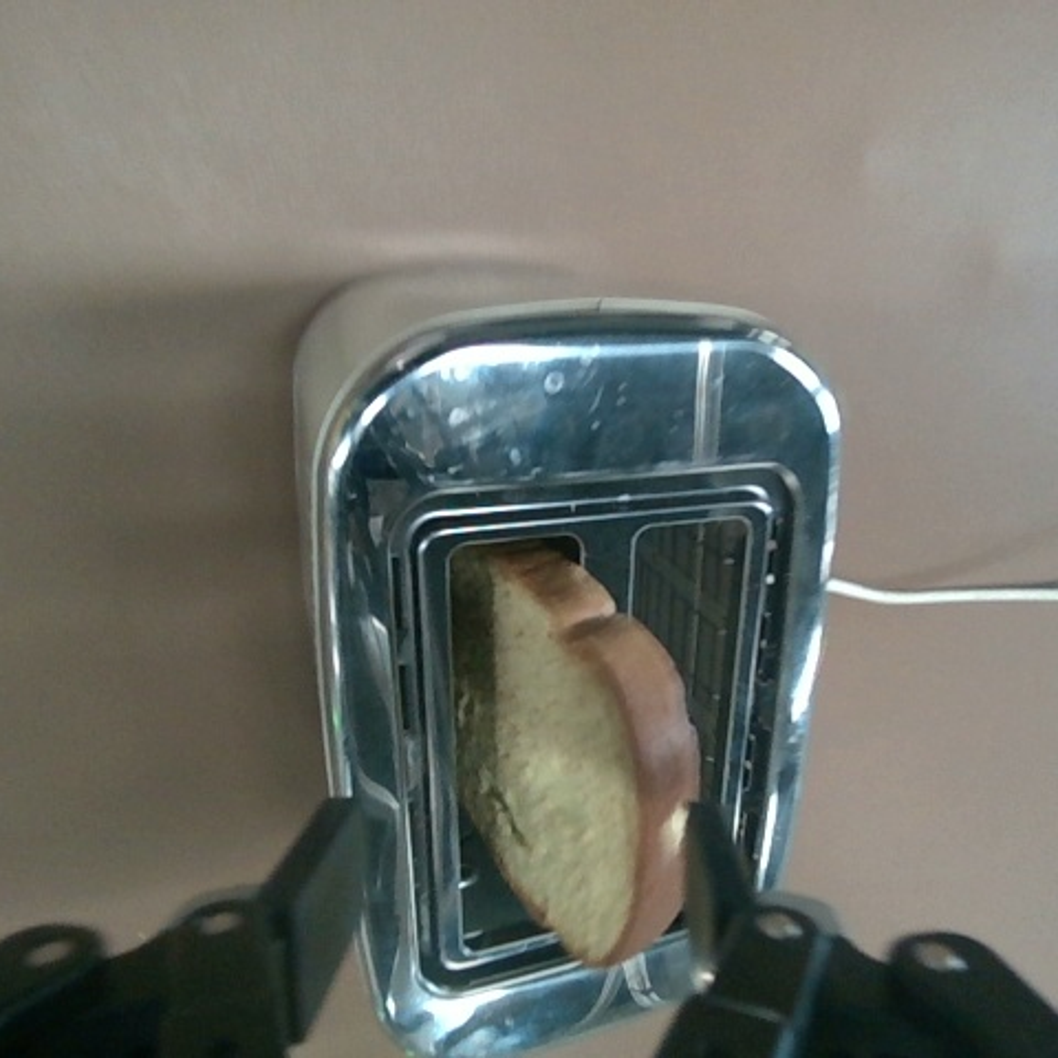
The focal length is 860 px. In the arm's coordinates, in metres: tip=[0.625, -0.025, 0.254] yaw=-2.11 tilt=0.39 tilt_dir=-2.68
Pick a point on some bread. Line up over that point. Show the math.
Bread: pixel (574, 737)
Going straight down, the gripper lands at: (449, 663)
Offset right in the picture ~ 0.024 m
Offset up in the picture ~ -0.007 m
Picture right, in the arm's axes = (cos(yaw), sin(yaw)) = (cos(-2.11), sin(-2.11)) = (-0.513, -0.858)
Picture up, in the arm's axes = (-sin(yaw), cos(yaw)) = (0.858, -0.513)
Move = offset right * picture right + offset up * picture up = 0.024 * (-0.513, -0.858) + (-0.007) * (0.858, -0.513) = (-0.018, -0.017) m
Target = tip + move = (0.625, -0.025) + (-0.018, -0.017) = (0.607, -0.042) m
Distance to move = sqrt((-0.018)**2 + (-0.017)**2) = 0.025 m
Lined up before moving (within 0.02 m)? 0.025 >= 0.02, so no
